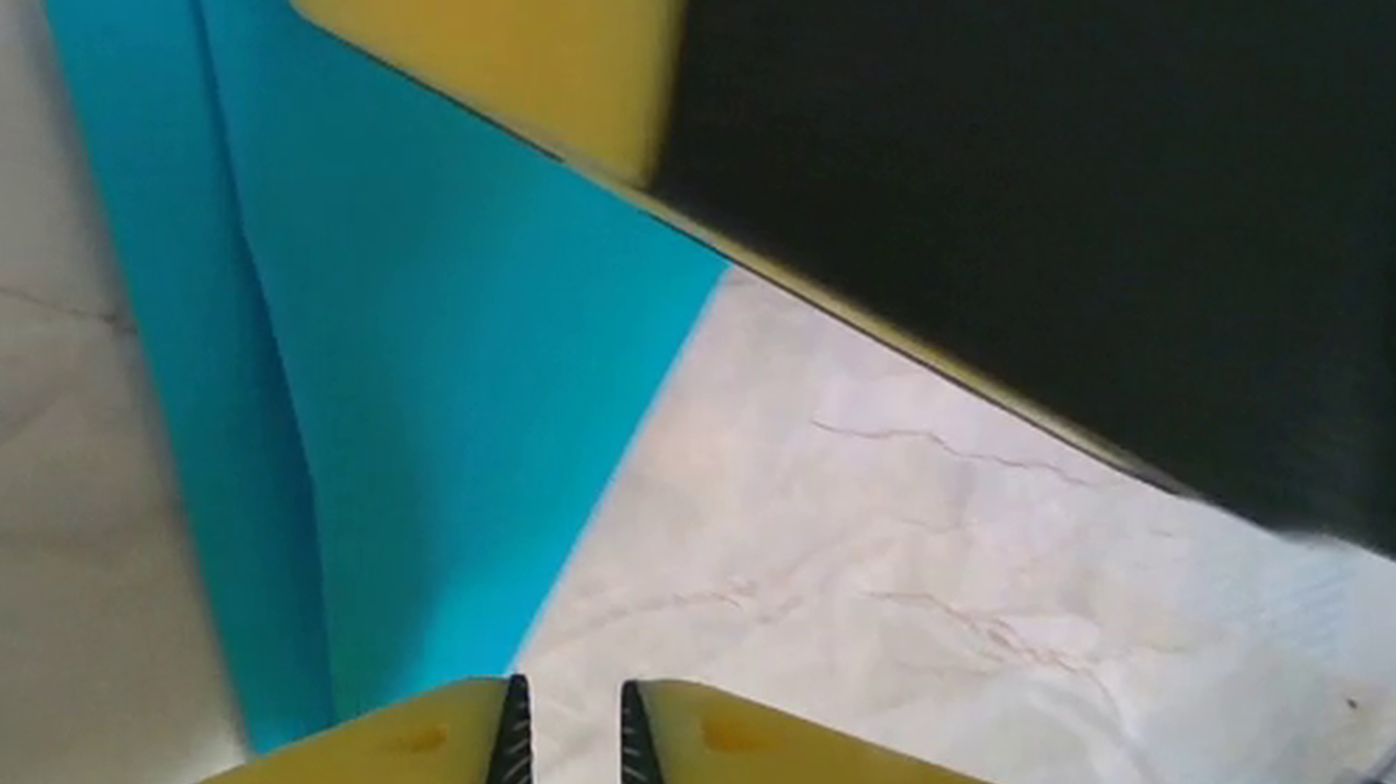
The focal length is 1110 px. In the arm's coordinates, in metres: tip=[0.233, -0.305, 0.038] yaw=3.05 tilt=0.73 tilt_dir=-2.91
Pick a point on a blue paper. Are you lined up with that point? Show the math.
Blue paper: pixel (473, 316)
Going straight down, the gripper lands at: (438, 640)
Error right in the image ~ 0.004 m
Error up in the image ~ 0.033 m
Image right, in the arm's axes = (cos(yaw), sin(yaw)) = (cos(3.05), sin(3.05)) = (-0.996, 0.091)
Image up, in the arm's axes = (-sin(yaw), cos(yaw)) = (-0.091, -0.996)
Move = error right * image right + error up * image up = 0.004 * (-0.996, 0.091) + 0.033 * (-0.091, -0.996) = (-0.007, -0.033) m
New position = tip + move = (0.233, -0.305) + (-0.007, -0.033) = (0.226, -0.338) m
Length of the move = sqrt((-0.007)**2 + (-0.033)**2) = 0.034 m
Lined up (within 0.02 m)? 0.034 >= 0.02, so no
